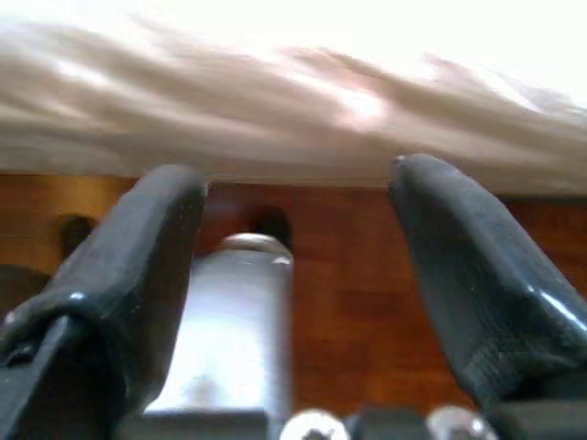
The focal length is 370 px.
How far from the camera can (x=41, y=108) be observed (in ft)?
0.80

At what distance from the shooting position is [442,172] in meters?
0.08

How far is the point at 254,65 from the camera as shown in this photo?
0.24 meters

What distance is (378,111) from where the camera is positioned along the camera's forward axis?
0.26 m

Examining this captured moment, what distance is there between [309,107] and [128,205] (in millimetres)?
206

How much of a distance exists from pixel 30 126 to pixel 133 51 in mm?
96

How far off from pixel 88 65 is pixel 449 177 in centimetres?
24.1

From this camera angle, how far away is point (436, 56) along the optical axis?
238 mm

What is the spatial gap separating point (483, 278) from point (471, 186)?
2.0cm

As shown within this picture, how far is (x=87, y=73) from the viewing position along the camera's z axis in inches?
9.18

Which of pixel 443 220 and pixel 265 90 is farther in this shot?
pixel 265 90

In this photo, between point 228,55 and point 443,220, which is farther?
point 228,55

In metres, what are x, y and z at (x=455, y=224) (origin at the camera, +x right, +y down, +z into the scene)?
(0.030, 0.001, 0.067)

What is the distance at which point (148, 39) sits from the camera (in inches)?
8.91

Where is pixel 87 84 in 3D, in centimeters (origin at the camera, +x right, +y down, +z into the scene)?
(-13.3, -8.6, 23.7)

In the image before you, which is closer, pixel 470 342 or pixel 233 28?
pixel 470 342

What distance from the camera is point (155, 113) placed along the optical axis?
0.25 m

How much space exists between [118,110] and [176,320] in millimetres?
220

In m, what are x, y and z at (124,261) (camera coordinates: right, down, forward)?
(-0.026, 0.007, 0.057)

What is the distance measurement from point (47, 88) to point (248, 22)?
0.450ft

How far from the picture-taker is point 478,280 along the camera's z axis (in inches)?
2.43
